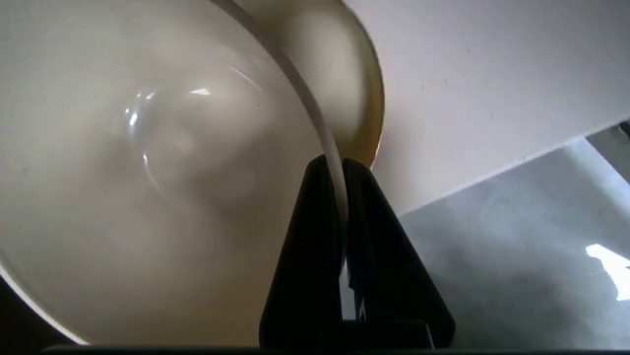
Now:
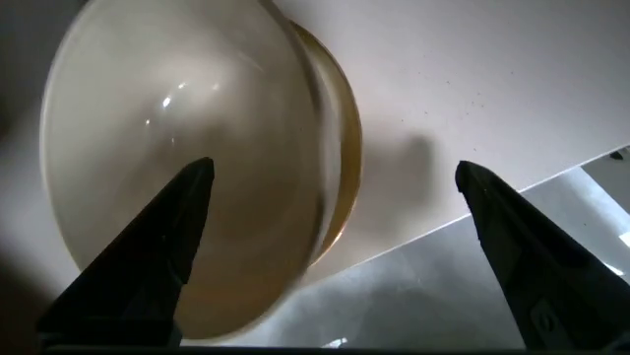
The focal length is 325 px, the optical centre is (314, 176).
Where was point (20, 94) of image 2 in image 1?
hidden
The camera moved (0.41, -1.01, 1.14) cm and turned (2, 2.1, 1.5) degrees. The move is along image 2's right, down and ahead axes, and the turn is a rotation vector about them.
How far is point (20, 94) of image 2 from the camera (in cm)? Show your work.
Same point in image 1: hidden, so can't triangulate
Estimated depth ≈ 23.2 cm
